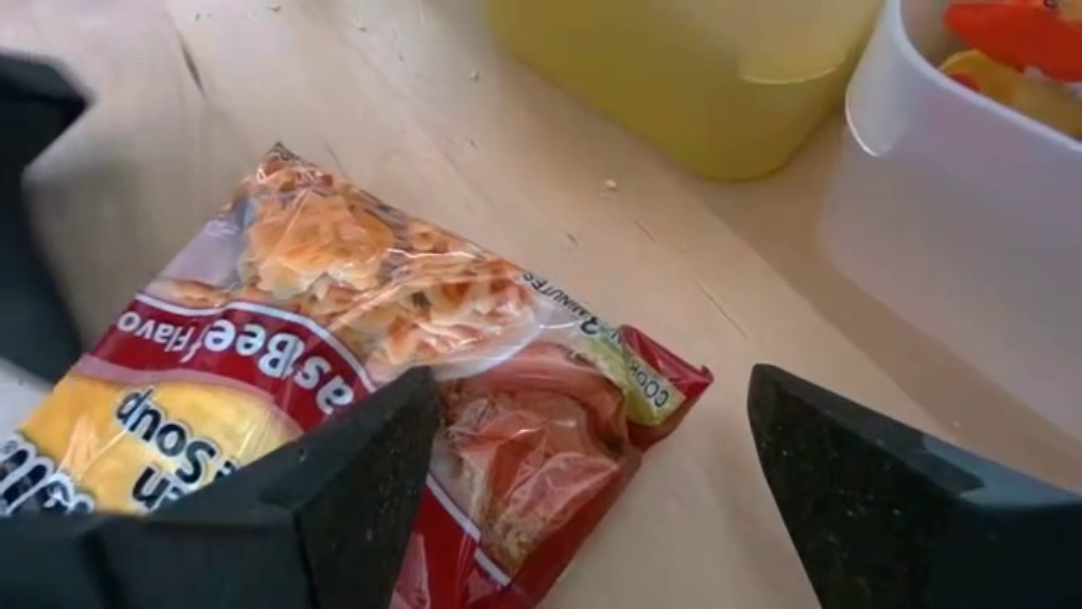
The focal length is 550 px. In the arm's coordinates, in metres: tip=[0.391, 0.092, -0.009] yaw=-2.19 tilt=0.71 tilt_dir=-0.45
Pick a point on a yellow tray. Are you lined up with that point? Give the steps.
Yellow tray: at (710, 68)
Spot straight below the gripper: (593, 397)
Gap right in the image: about 0.030 m
Gap up in the image: about 0.074 m
Image right, in the arm's axes = (cos(yaw), sin(yaw)) = (cos(-2.19), sin(-2.19)) = (-0.580, -0.814)
Image up, in the arm's axes = (-sin(yaw), cos(yaw)) = (0.814, -0.580)
Move = gap right * image right + gap up * image up = 0.030 * (-0.580, -0.814) + 0.074 * (0.814, -0.580) = (0.043, -0.067) m
New position = tip + move = (0.391, 0.092) + (0.043, -0.067) = (0.434, 0.025) m
Length of the move = sqrt(0.043^2 + (-0.067)^2) = 0.080 m
Lined up (within 0.02 m)? 0.080 >= 0.02, so no
